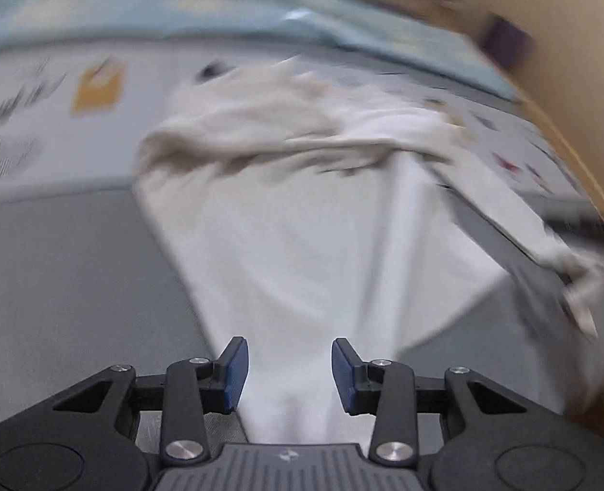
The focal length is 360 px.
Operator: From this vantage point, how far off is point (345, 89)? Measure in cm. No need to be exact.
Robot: 59 centimetres
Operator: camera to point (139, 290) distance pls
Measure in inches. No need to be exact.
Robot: 11 inches
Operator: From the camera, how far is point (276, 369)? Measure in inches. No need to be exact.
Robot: 11 inches
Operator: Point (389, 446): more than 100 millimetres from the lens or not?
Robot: no
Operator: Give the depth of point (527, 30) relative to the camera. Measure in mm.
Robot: 1173 millimetres
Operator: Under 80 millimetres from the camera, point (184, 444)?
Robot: yes
